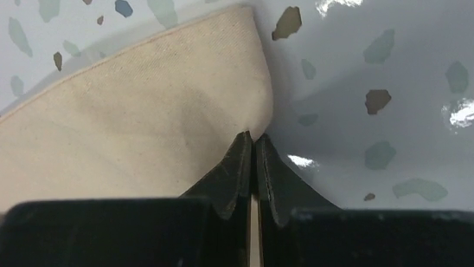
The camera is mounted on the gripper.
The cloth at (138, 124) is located 2.4 inches from the end effector's fingertips.
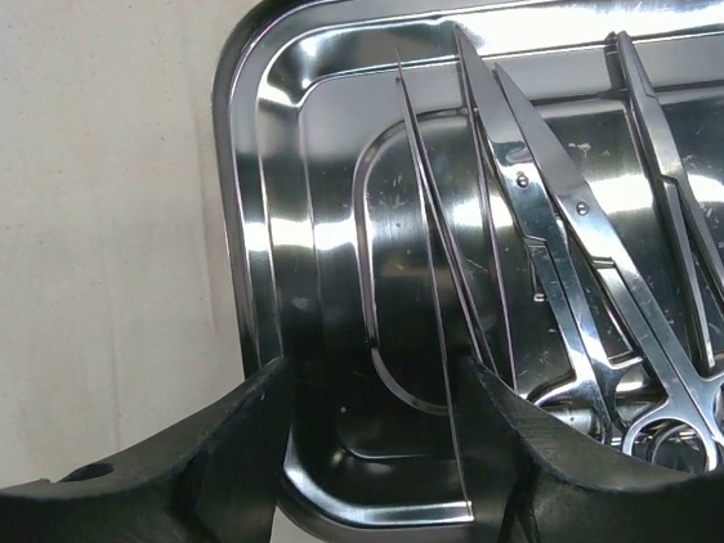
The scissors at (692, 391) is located 3.6 inches from the end effector's fingertips.
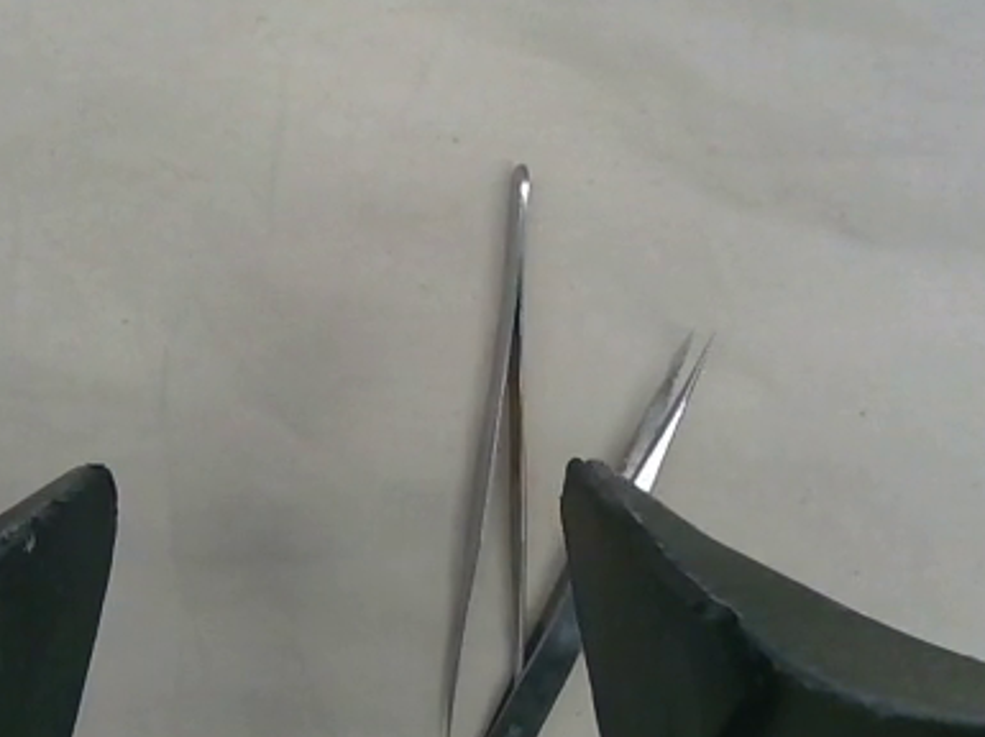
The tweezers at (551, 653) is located 4.0 inches from the end effector's fingertips.
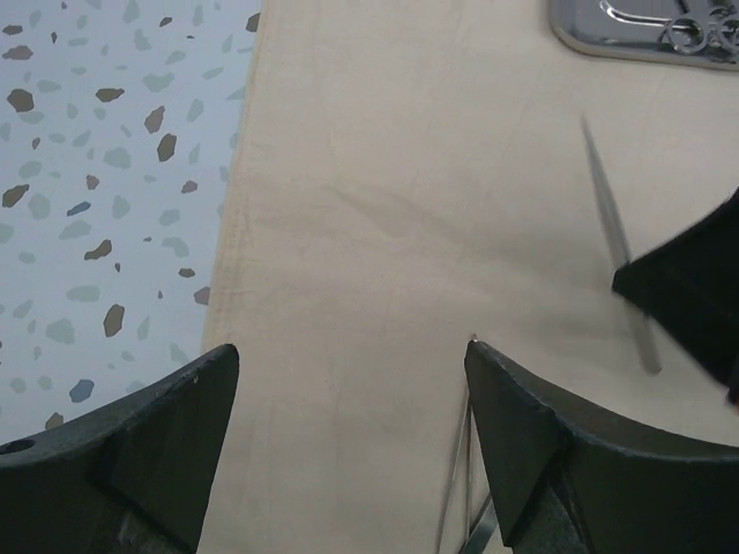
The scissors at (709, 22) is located 13.6 inches from the end effector's fingertips.
